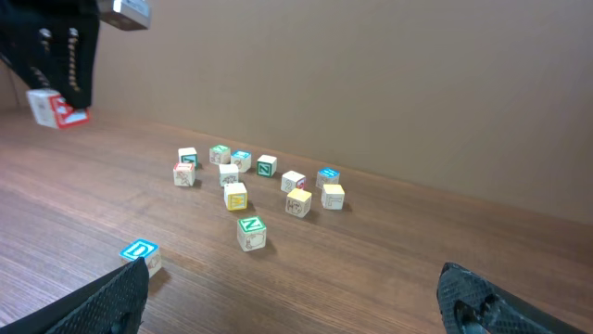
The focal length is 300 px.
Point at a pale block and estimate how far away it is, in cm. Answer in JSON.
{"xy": [293, 179], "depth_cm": 51.0}
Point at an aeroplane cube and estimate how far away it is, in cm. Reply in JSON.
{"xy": [252, 228], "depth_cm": 37.3}
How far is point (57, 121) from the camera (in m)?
0.256
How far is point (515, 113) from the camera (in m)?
0.497
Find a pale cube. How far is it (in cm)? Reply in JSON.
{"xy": [235, 191], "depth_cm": 45.2}
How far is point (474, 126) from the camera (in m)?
0.527
